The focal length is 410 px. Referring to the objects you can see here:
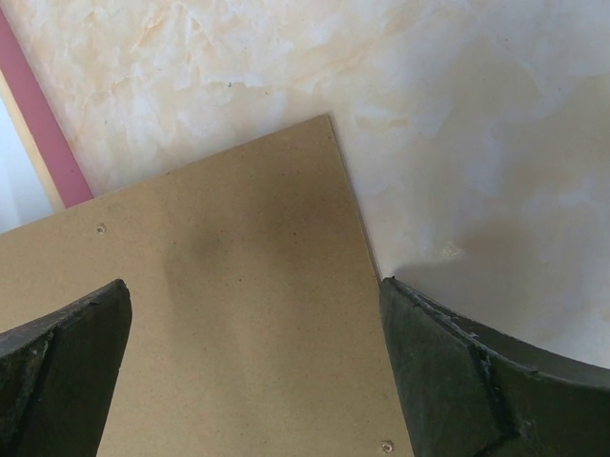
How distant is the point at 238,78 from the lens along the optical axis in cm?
17.4

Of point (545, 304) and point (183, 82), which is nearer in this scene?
point (545, 304)

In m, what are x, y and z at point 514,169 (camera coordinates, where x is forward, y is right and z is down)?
(0.126, 0.061, -0.017)

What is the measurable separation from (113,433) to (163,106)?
16.3cm

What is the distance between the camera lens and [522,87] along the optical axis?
0.398 ft

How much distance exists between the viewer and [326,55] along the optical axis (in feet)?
0.495

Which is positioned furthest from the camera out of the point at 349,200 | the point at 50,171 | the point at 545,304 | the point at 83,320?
the point at 50,171

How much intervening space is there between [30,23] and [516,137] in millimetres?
300

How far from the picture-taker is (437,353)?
104 millimetres

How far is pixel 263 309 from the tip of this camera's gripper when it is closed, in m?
0.023

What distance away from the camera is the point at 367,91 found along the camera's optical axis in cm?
14.5

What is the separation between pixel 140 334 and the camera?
180mm

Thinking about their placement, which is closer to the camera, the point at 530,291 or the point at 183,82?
the point at 530,291

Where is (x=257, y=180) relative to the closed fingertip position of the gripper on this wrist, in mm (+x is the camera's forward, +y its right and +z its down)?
(16, -1, -41)

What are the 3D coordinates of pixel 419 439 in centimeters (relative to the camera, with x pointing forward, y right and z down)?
(11.5, 3.1, 5.8)

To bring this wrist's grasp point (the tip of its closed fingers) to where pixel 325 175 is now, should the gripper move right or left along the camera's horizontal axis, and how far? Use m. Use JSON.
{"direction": "right", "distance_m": 0.025}

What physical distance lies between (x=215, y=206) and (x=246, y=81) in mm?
54

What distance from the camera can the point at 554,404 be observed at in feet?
0.212

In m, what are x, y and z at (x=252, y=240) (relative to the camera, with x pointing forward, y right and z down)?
(0.166, -0.022, 0.005)

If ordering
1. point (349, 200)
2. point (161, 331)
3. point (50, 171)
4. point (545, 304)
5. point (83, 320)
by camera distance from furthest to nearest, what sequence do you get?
point (50, 171) > point (161, 331) > point (349, 200) > point (545, 304) > point (83, 320)

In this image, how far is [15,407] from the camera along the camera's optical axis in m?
0.073

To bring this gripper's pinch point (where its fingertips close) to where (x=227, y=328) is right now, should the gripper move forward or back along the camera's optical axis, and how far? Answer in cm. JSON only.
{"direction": "forward", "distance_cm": 2.4}

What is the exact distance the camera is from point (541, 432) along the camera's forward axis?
67 millimetres

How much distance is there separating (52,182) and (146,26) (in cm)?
11.3

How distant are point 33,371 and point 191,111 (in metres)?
0.142
